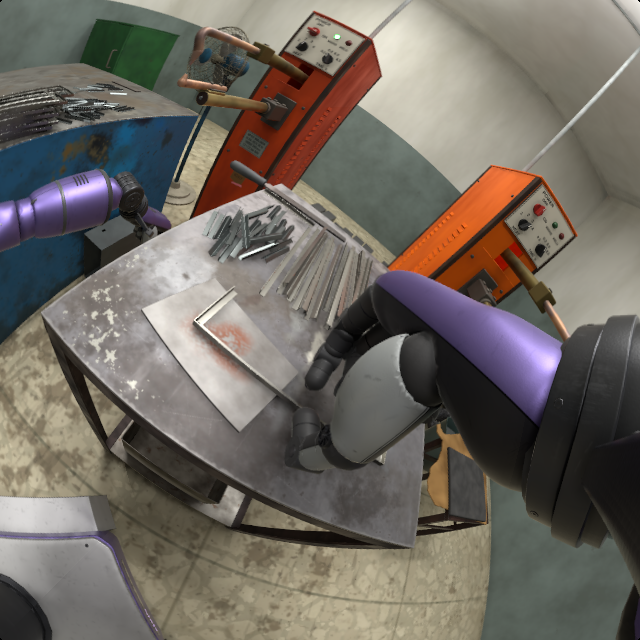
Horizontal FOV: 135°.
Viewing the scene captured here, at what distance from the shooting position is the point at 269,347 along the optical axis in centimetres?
31.5

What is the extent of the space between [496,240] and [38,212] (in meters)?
1.207

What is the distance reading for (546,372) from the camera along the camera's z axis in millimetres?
67

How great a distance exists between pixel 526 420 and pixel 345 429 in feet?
0.332

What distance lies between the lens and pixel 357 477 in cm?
27.8

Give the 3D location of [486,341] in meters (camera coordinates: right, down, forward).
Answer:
(0.064, 0.008, 0.091)

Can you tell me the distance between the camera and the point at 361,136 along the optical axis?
2.524 metres

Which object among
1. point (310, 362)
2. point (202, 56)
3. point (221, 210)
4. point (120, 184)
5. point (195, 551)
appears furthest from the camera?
point (202, 56)

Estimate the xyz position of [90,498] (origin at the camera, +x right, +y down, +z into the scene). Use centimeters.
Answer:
(-56.3, 43.8, 39.1)

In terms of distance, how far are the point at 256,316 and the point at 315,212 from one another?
0.424m

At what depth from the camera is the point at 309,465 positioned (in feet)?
0.621

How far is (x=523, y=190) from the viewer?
0.614m

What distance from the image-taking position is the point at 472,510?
718 mm

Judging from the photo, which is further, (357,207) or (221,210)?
(357,207)

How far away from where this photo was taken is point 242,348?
0.291 m

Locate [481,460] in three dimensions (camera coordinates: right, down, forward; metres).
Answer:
(0.063, 0.055, 0.083)

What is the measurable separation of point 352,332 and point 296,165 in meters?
1.179

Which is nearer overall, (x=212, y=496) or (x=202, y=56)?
(x=212, y=496)

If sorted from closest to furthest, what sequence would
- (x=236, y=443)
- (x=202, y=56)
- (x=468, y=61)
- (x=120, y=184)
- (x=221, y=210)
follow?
1. (x=236, y=443)
2. (x=221, y=210)
3. (x=120, y=184)
4. (x=202, y=56)
5. (x=468, y=61)

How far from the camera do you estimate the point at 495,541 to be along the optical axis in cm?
123.1

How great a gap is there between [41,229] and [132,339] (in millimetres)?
452

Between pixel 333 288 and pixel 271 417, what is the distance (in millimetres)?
278

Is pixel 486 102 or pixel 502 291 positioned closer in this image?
pixel 502 291
